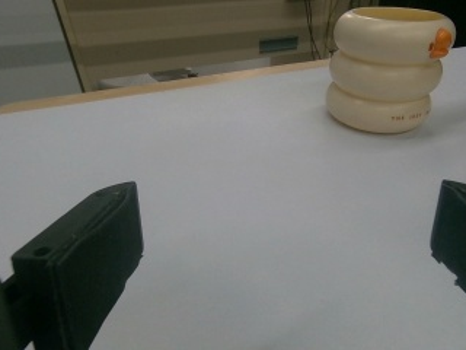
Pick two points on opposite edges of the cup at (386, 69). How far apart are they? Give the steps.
Real size ≈ 9.4 cm
Endpoints: (331, 62), (439, 76)
Size in pixels = sqrt((439 - 331)^2 + (76 - 62)^2) = 109 px
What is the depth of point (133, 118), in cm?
32.5
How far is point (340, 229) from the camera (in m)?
0.20
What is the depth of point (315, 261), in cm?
17.8
